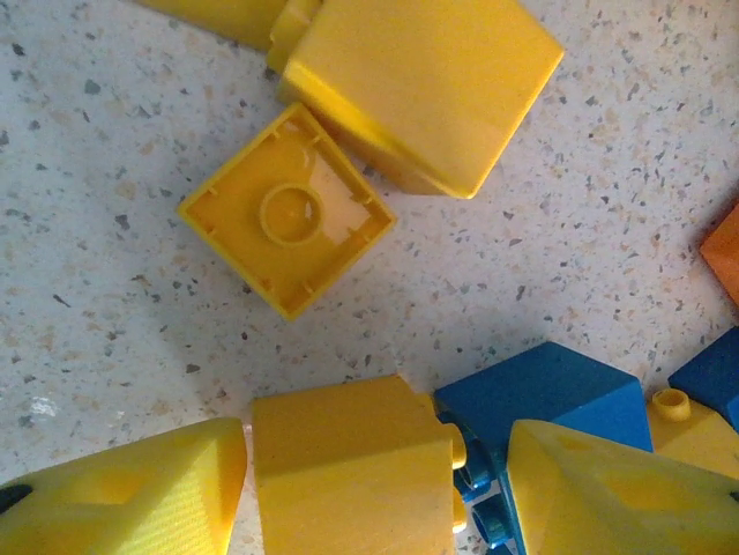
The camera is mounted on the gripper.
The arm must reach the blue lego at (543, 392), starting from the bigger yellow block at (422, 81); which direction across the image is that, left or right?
right
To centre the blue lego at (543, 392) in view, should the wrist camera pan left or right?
right
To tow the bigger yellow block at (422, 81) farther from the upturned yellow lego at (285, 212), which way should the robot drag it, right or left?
right
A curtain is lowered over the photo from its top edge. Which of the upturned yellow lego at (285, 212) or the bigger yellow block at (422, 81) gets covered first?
the bigger yellow block
